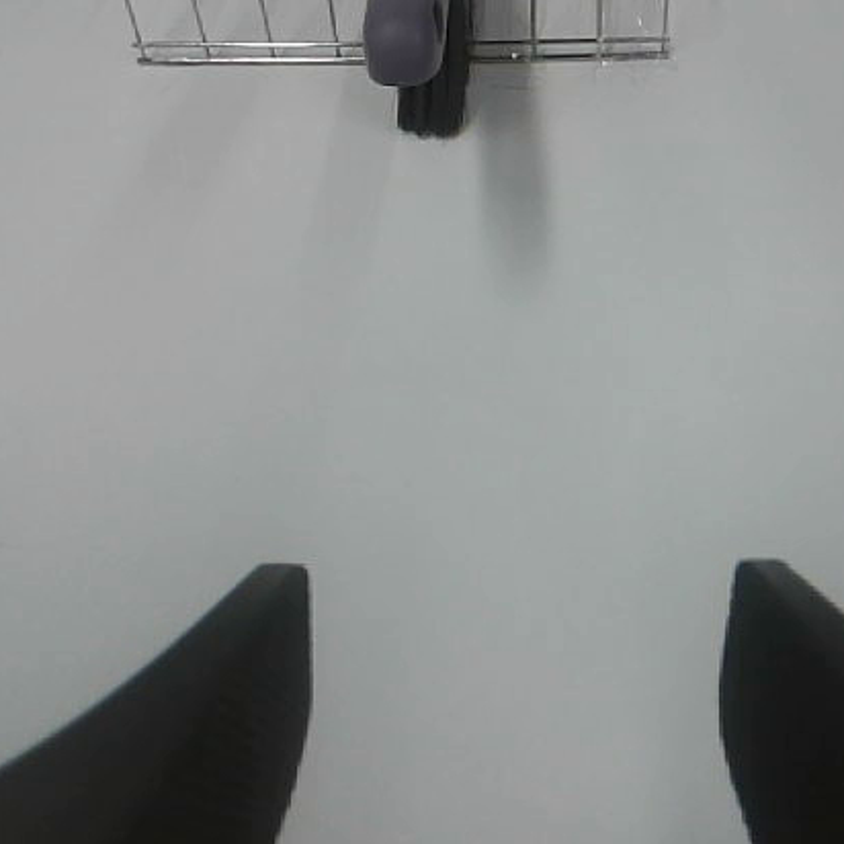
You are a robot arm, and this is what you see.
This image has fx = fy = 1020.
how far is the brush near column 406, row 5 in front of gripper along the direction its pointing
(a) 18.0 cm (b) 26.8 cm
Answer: b
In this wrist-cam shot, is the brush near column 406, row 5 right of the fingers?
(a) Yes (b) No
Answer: b
